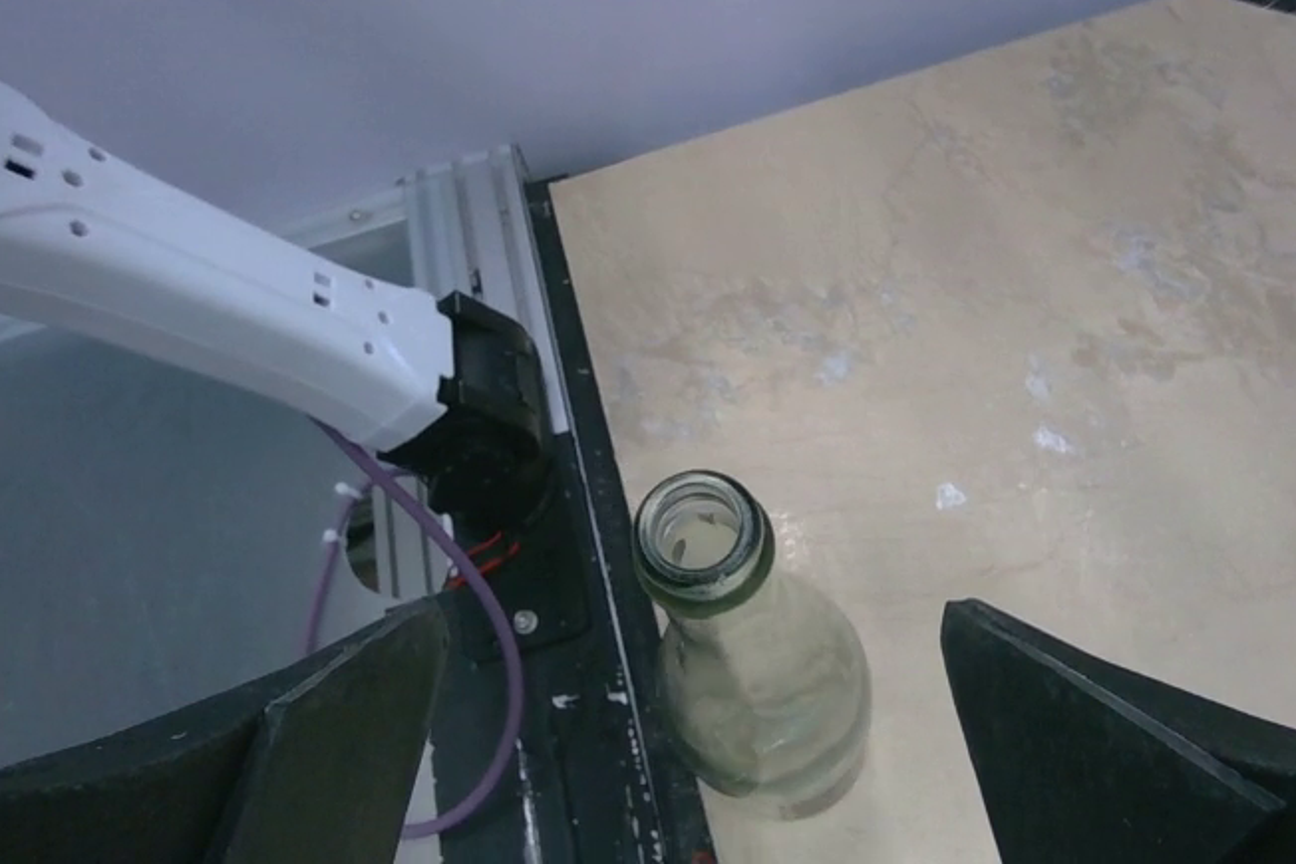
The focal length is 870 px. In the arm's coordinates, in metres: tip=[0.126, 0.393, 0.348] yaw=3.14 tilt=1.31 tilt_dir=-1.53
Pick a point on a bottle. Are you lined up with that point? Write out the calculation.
Bottle: at (764, 686)
Where the gripper would land if lowered vertically: (776, 786)
Offset right in the picture ≈ 0.002 m
Offset up in the picture ≈ 0.017 m
Picture right, in the arm's axes = (cos(yaw), sin(yaw)) = (cos(3.14), sin(3.14)) = (-1.000, 0.002)
Picture up, in the arm's axes = (-sin(yaw), cos(yaw)) = (-0.002, -1.000)
Move = offset right × picture right + offset up × picture up = 0.002 × (-1.000, 0.002) + 0.017 × (-0.002, -1.000) = (-0.002, -0.017) m
New position = tip + move = (0.126, 0.393) + (-0.002, -0.017) = (0.124, 0.376) m
Length of the move = √((-0.002)² + (-0.017)²) = 0.017 m
Lined up (within 0.02 m)? 0.017 < 0.02, so yes
